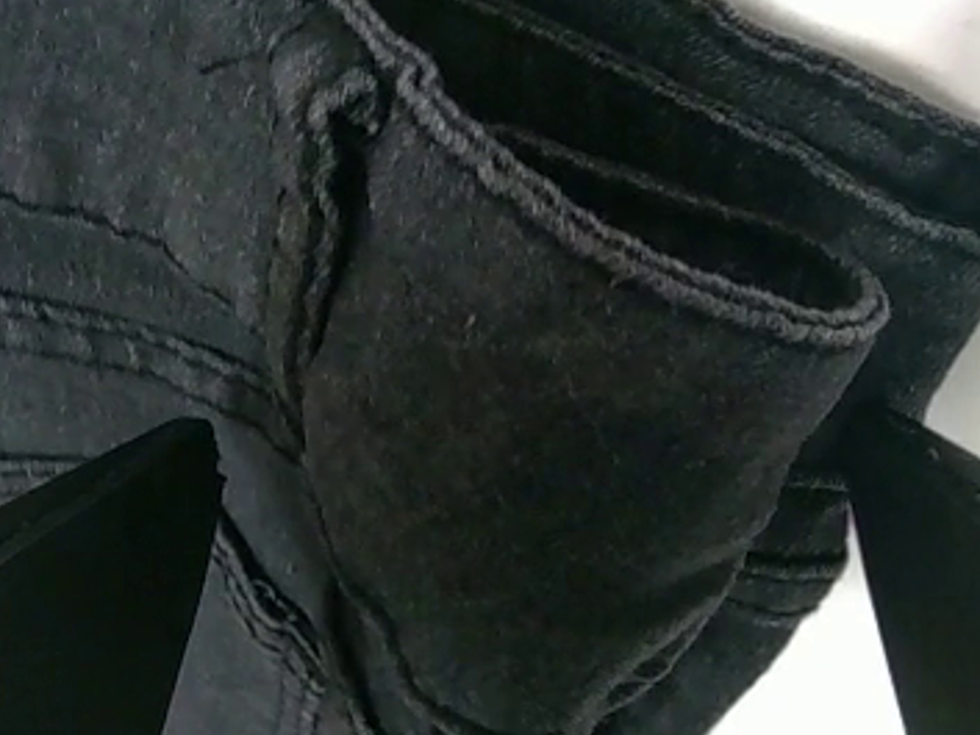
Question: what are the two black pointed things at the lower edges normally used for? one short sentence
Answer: They're gripper fingers used for grasping and holding objects.

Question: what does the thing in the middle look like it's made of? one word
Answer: Fabric

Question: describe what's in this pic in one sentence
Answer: A close-up of a dark, crumpled garment with thick stitched seams on a white surface, with two black gripper fingers at the lower left and right.

Question: How far left or right of the fingertips is the point at (595, 317)? Tell me briefly.
Answer: Something like 7 mm right.

